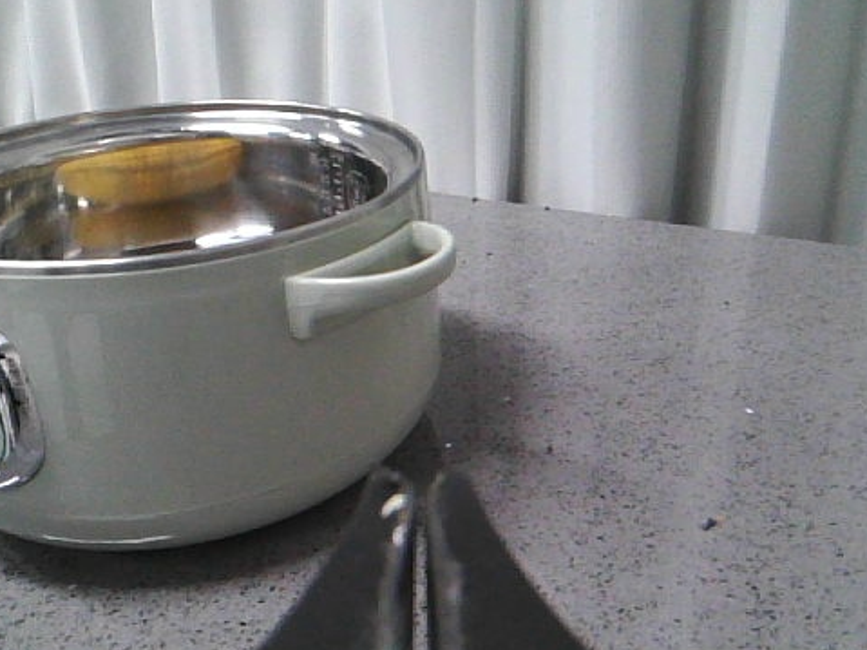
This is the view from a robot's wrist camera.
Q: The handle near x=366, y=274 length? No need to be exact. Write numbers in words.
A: seven centimetres
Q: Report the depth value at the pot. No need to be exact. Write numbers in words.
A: thirty-one centimetres
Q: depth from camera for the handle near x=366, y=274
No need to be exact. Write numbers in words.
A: thirty-three centimetres
